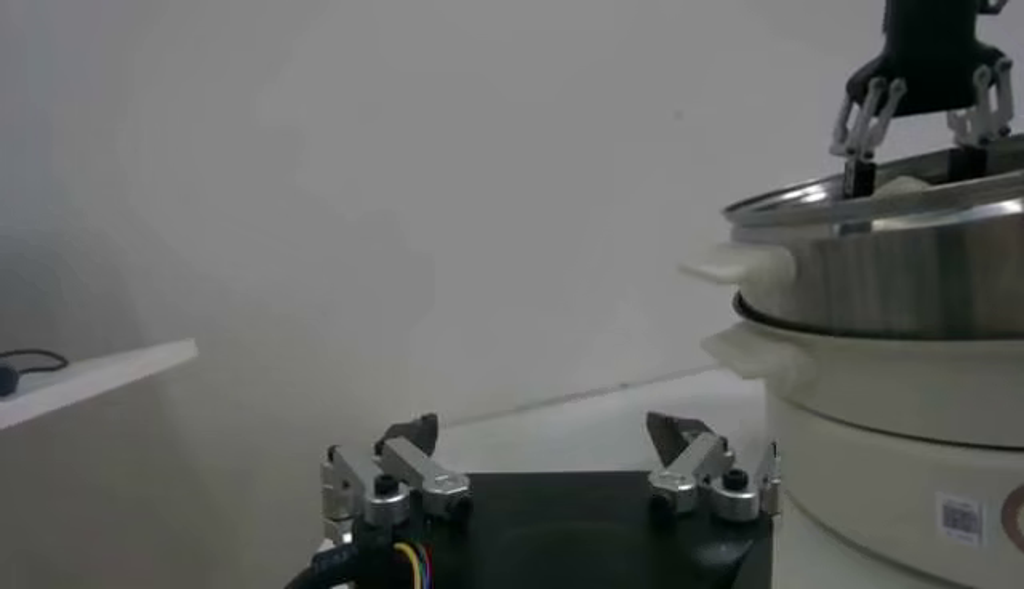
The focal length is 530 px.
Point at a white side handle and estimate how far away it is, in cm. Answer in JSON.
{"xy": [741, 264], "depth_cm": 31.1}
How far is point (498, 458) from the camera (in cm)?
57.8
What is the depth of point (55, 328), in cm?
69.7
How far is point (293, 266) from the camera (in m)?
0.678
